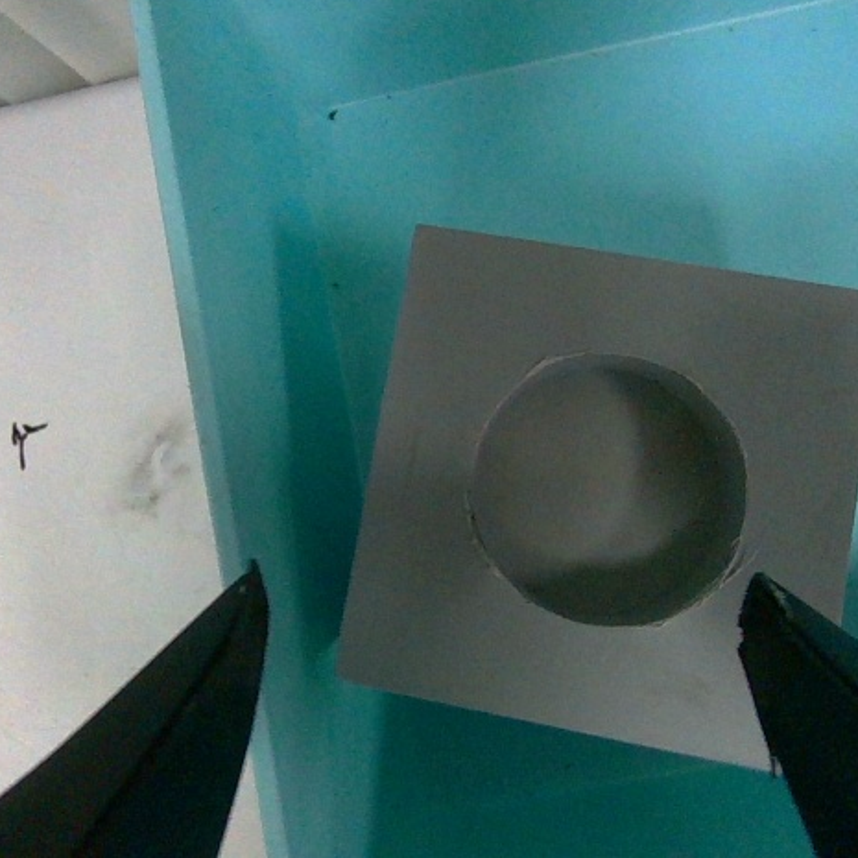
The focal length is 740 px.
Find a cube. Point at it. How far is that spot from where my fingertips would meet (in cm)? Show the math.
Where the fingertips would meet: at (486, 581), depth: about 10.2 cm
Cube: at (441, 399), depth: about 13.7 cm
Forward = object depth - fingertip depth = 13.7 - 10.2 = 3.5 cm
Right of the fingertips: about -0.5 cm
Down from the fingertips: about -2.6 cm
Straight-line distance = sqrt(forward^2 + right^2 + down^2) = sqrt(3.5^2 + (-0.5)^2 + (-2.6)^2) = 4.4 cm
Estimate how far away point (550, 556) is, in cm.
13.9
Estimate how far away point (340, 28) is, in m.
0.194
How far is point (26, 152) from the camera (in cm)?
24.0
